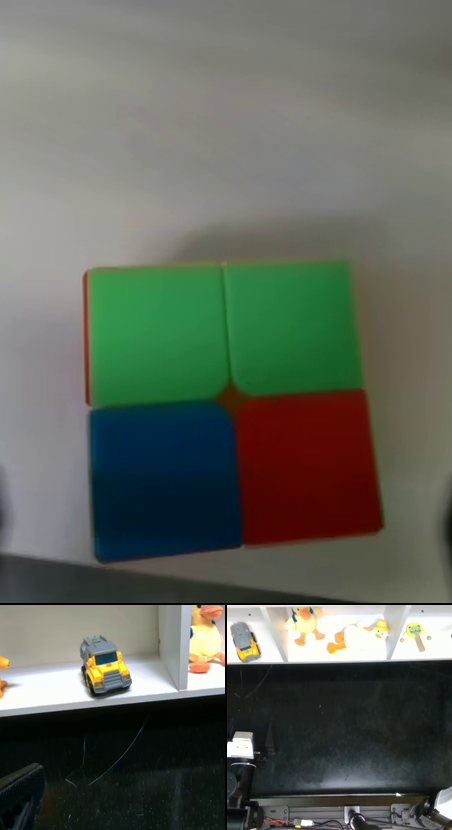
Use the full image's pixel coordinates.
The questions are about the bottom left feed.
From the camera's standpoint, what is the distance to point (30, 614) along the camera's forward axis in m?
0.417

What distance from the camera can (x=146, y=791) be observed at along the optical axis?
0.262 metres

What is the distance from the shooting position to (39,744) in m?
0.385

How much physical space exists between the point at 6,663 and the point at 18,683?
6.2 centimetres

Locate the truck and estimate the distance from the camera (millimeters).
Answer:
(102, 665), 286 millimeters

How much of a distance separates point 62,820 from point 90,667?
0.202 metres

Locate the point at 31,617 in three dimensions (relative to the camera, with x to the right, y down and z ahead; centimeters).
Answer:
(-16.0, -20.0, 41.9)

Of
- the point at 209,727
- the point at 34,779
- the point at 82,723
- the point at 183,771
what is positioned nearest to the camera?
the point at 34,779

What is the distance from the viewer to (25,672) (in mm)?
440

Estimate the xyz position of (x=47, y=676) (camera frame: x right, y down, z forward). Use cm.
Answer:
(-12.5, -8.1, 40.6)

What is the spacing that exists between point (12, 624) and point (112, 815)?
0.411 meters

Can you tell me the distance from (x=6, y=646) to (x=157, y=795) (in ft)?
1.402

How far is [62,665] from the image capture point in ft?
1.466

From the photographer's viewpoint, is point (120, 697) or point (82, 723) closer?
point (120, 697)

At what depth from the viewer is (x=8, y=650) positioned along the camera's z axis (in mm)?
458

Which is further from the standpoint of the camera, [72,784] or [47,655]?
[47,655]

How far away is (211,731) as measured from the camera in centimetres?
34.1

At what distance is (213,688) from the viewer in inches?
11.08
